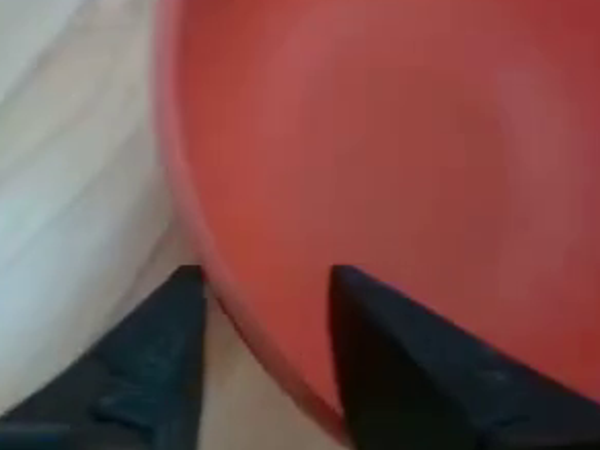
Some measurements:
Is point (72, 33) nearer to the camera than point (438, 387), or the other way round?
A. point (438, 387) B. point (72, 33)
Answer: A
Is point (434, 278) further back in the scene than point (473, 356)?
A. No B. Yes
Answer: B
i need the depth for point (510, 220)
A. 3.8 centimetres B. 1.7 centimetres C. 8.3 centimetres D. 18.2 centimetres
Answer: D
What distance separates point (584, 134) from the camera?
A. 4.3 centimetres B. 18.6 centimetres C. 11.4 centimetres D. 7.0 centimetres
Answer: B
